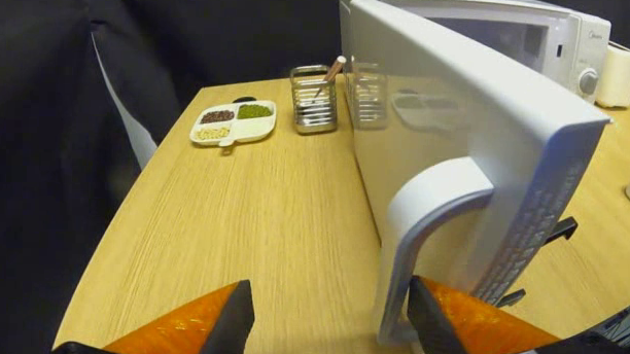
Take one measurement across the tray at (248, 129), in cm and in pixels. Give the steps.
True size: about 17.1 cm
Edge pixels: (191, 130), (276, 117)
Apparent size = sqrt((276 - 191)^2 + (130 - 117)^2) = 86 px
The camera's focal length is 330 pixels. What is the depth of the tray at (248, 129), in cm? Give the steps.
Depth = focal length * true size / apparent size = 330 * 17.1 / 86 = 65.6 cm
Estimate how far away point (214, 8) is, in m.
0.800
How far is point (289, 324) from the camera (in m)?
0.265
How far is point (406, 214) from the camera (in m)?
0.114
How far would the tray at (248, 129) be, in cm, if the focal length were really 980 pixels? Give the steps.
Depth = focal length * true size / apparent size = 980 * 17.1 / 86 = 194.9 cm
